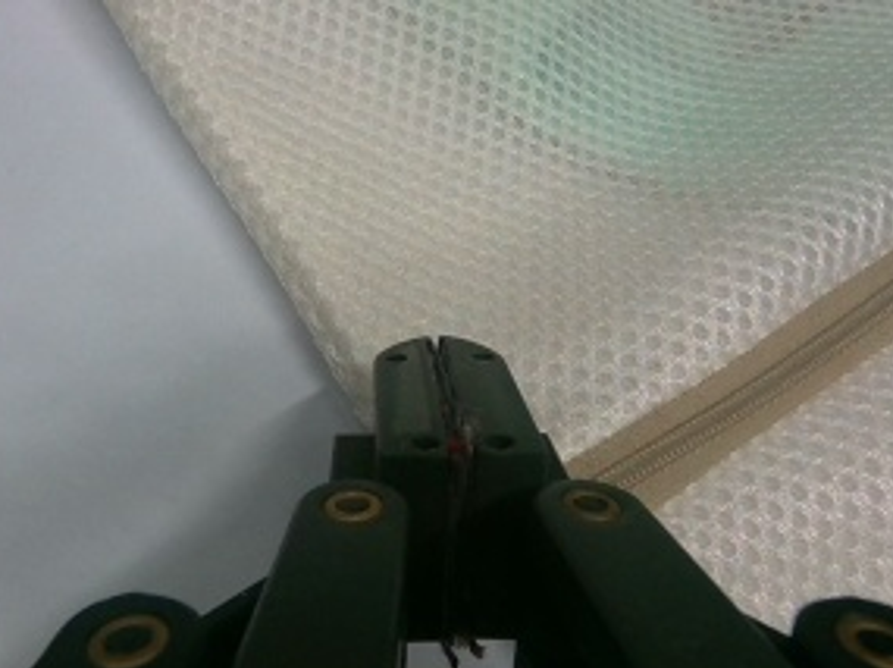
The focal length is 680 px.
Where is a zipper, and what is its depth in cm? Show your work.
Pixel: (806, 352)
Opposite edges: (800, 313), (838, 371)
Size in the image = sqrt((838 - 800)**2 + (371 - 313)**2) = 69 px
Real size ~ 1.2 cm
Depth = focal length * real size / size in the image = 680 * 1.2 / 69 = 11.8 cm
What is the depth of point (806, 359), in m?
0.114
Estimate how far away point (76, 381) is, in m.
0.114
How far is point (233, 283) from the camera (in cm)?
12.5
